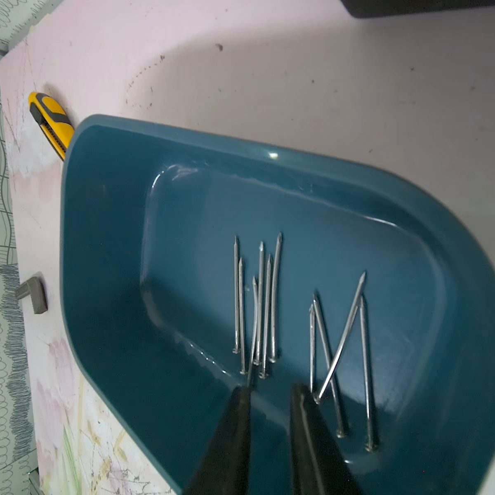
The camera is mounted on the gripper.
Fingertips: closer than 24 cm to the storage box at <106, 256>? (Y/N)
Y
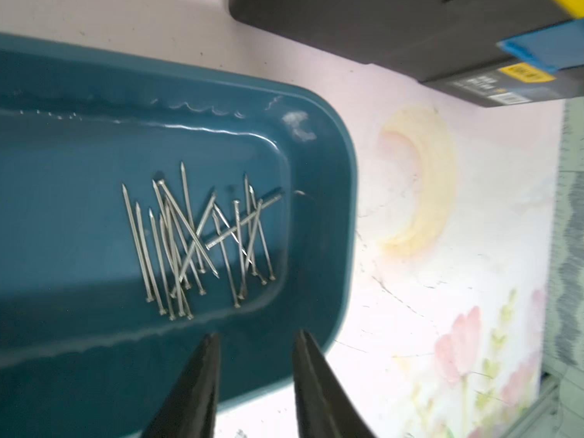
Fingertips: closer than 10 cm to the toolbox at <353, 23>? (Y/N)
N
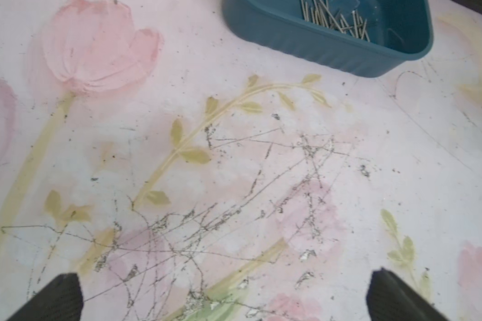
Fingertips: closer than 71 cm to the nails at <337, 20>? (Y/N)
Y
